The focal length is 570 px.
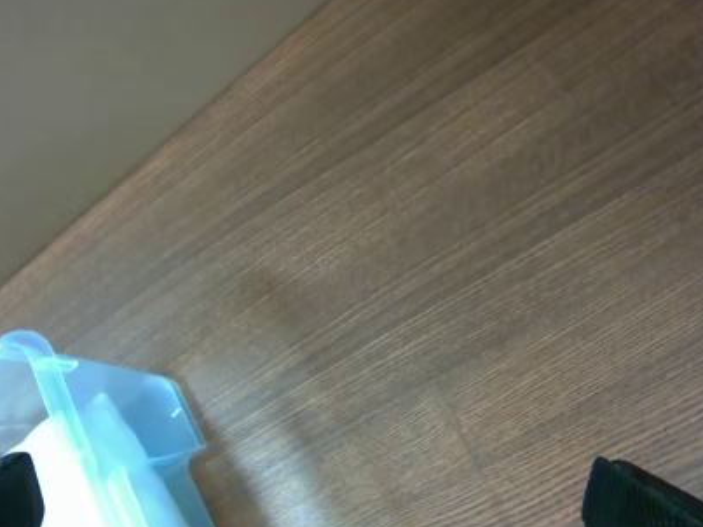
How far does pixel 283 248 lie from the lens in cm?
41.4

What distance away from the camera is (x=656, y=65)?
1.152ft

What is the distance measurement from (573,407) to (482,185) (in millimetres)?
146

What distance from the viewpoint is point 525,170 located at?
36.5 centimetres

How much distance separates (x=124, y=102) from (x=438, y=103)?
232 mm

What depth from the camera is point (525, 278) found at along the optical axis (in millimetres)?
351

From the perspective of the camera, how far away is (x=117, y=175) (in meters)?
0.47

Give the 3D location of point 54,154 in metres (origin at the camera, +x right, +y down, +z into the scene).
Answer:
(-0.226, -0.083, 0.422)

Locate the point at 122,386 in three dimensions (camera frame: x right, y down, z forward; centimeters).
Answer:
(-14.6, 7.9, 35.4)

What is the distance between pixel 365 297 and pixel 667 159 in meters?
0.20

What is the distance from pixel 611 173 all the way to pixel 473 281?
104mm

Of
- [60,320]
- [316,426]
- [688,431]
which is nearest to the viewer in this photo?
[688,431]

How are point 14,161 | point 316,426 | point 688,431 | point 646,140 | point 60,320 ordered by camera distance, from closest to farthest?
point 688,431, point 646,140, point 316,426, point 14,161, point 60,320

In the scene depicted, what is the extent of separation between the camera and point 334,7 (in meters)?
0.44

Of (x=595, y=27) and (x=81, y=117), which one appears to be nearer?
(x=595, y=27)

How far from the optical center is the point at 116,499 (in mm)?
275

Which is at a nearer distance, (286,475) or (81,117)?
(286,475)

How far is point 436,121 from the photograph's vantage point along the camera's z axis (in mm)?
393

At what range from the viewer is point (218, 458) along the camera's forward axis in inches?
15.62

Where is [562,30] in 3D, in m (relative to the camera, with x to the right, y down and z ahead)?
(0.137, -0.151, 0.376)

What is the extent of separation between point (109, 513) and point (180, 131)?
0.31 meters

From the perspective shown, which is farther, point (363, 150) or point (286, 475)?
point (363, 150)

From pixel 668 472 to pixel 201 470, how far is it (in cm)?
29.5
